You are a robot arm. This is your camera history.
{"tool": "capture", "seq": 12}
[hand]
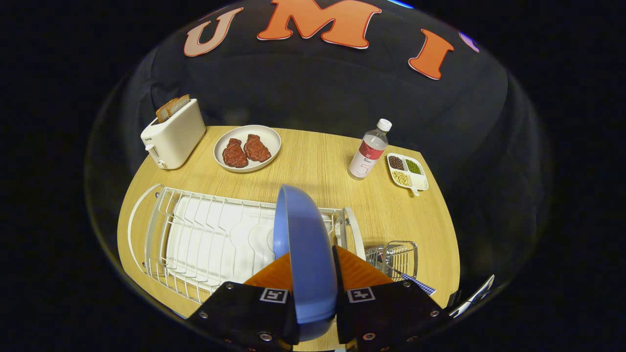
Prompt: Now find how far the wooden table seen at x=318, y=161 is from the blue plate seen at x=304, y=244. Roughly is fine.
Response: about 36 cm

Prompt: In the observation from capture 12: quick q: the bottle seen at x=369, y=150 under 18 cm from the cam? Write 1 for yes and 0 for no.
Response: 0

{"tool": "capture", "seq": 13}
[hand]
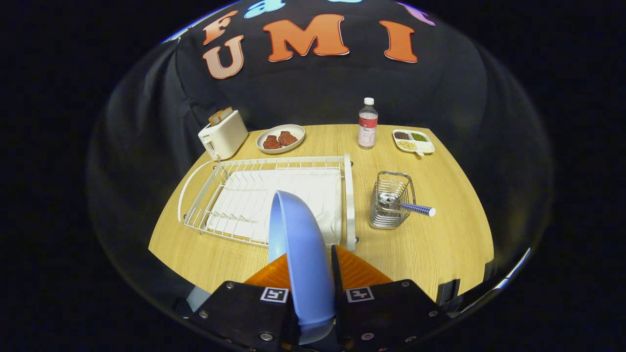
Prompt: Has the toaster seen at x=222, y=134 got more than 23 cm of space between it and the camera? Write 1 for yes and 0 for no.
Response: 1

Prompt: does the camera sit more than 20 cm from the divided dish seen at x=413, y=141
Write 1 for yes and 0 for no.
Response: 1

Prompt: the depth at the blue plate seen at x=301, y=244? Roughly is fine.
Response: about 9 cm

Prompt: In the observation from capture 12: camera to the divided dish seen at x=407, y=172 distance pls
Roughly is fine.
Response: about 44 cm

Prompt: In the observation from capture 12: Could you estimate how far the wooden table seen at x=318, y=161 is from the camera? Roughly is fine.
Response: about 43 cm

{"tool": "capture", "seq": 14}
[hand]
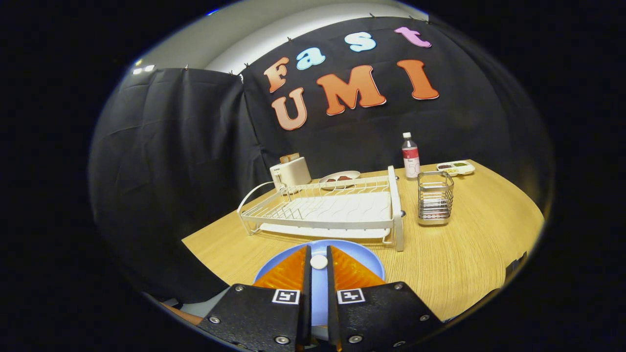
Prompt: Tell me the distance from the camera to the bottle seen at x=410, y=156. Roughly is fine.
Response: about 48 cm

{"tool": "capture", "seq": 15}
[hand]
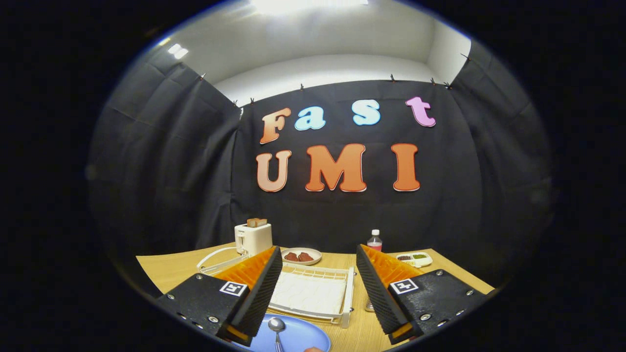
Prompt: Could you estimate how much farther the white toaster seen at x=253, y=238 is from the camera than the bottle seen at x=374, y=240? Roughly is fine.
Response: about 10 cm

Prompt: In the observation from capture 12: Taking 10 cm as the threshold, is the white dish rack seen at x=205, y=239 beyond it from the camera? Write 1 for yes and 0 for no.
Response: 1

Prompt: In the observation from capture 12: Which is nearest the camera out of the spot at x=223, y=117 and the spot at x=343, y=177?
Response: the spot at x=343, y=177

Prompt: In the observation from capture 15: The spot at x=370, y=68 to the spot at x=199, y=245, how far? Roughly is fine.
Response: about 236 cm

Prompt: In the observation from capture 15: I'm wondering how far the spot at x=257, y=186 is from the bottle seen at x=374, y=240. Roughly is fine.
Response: about 82 cm

